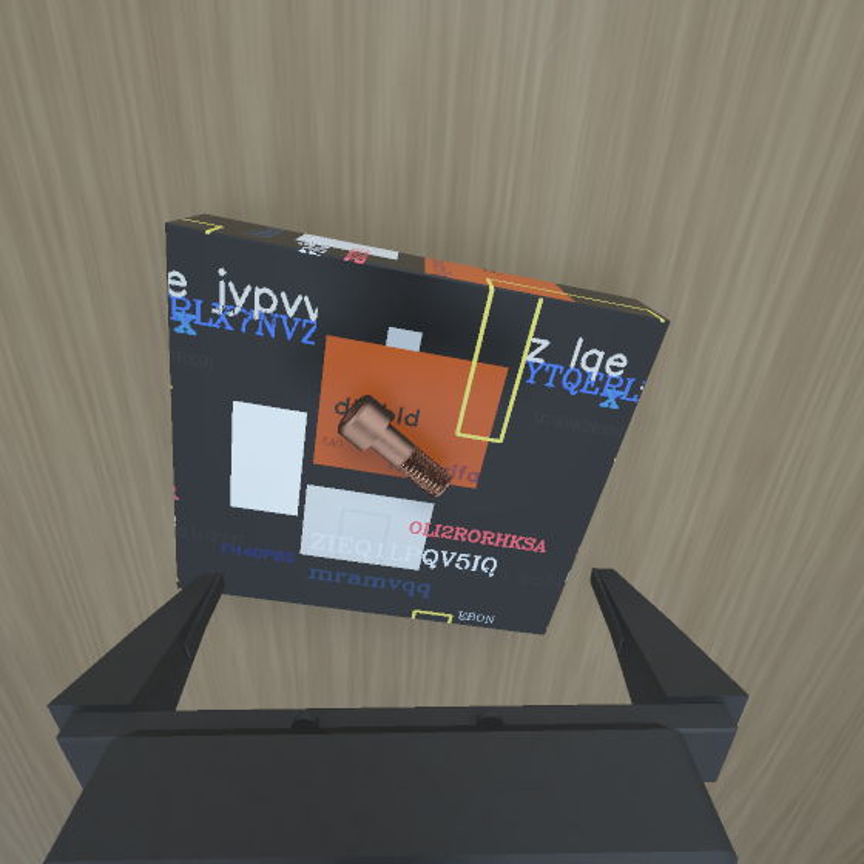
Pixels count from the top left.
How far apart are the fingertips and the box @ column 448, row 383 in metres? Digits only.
0.082
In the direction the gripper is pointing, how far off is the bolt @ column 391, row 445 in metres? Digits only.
0.061
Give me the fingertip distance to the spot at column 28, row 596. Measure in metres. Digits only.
0.269
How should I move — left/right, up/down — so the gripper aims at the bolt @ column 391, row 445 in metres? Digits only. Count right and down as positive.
-0.008, -0.009
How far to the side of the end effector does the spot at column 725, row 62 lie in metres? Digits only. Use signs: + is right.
+0.113
